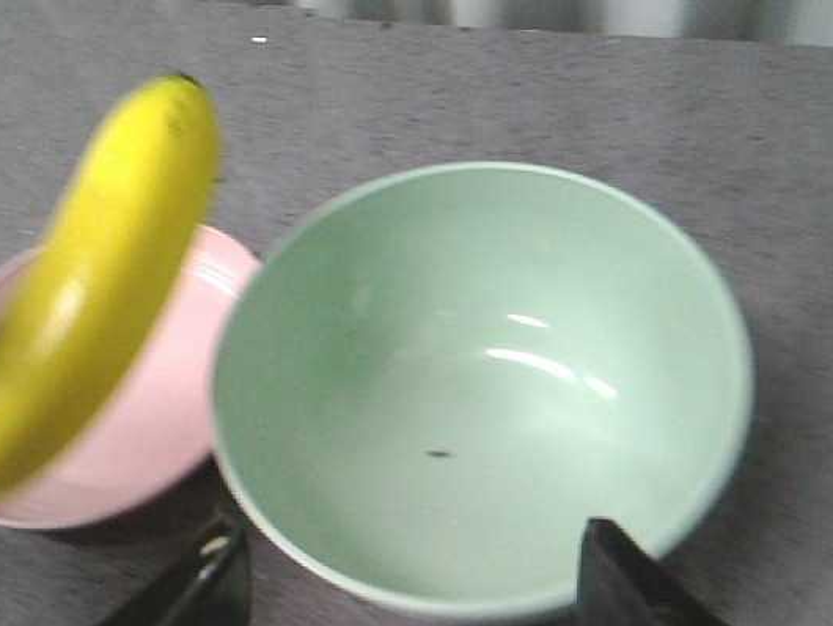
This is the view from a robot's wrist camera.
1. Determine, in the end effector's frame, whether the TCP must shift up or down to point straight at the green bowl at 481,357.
down
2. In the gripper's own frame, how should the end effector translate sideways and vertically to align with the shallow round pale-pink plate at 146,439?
left 5.2 inches and down 4.1 inches
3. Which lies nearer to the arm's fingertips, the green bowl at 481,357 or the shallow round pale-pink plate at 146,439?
the green bowl
